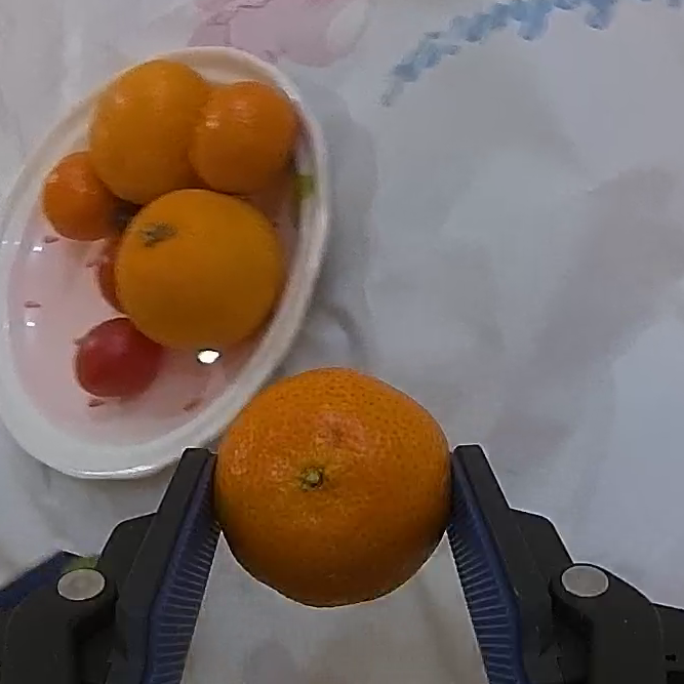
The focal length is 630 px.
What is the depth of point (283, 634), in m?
0.203
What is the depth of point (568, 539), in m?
0.161
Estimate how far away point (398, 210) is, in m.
0.210
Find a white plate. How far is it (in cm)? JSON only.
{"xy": [5, 340], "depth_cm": 28.7}
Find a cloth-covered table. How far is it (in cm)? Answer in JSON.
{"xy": [667, 258], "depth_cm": 16.9}
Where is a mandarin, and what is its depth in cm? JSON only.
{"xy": [333, 486], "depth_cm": 10.0}
